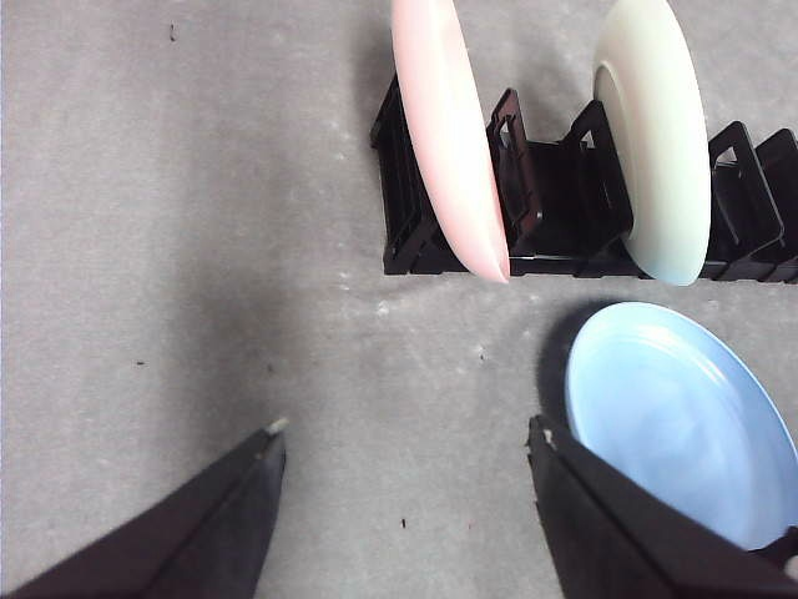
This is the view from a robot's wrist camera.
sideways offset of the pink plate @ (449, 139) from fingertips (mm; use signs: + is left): -20
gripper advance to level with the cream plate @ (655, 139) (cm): 22
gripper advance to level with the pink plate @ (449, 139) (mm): 193
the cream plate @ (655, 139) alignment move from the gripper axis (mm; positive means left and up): -136, 44
